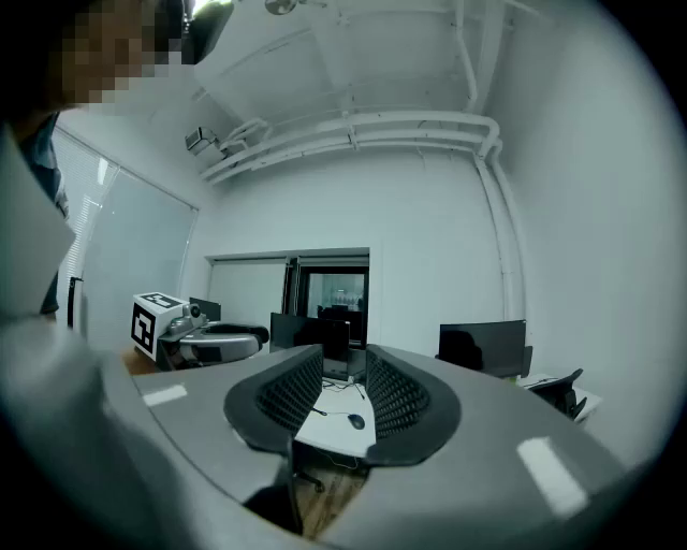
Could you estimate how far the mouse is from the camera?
574 millimeters
